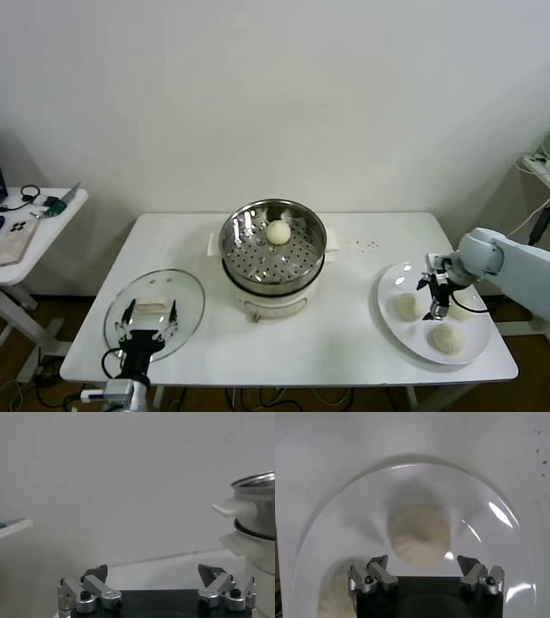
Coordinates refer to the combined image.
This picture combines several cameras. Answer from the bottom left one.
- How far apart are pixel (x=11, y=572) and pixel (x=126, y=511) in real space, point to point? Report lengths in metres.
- They're about 0.494 metres apart.
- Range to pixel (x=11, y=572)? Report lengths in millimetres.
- Close to 834 millimetres.
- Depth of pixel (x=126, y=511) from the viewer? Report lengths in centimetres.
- About 72.5 centimetres.
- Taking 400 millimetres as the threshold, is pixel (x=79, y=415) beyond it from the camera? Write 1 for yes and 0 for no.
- 1
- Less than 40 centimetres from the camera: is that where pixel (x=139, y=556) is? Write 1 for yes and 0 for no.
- 0
